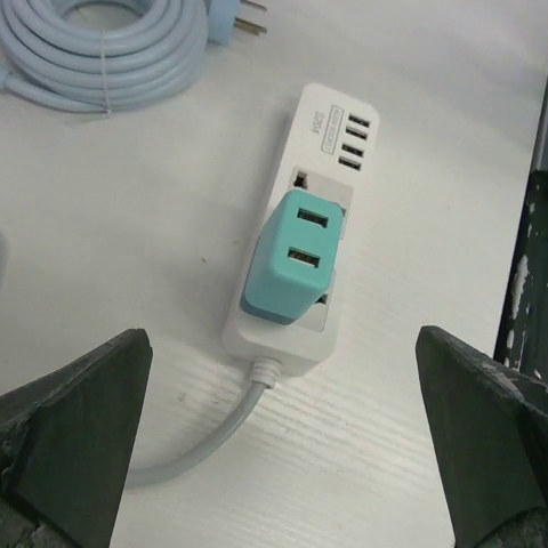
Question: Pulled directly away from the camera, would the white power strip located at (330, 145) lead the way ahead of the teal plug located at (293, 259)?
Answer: yes

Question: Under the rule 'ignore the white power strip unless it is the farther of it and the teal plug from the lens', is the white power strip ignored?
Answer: no

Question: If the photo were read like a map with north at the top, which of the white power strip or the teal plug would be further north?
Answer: the white power strip

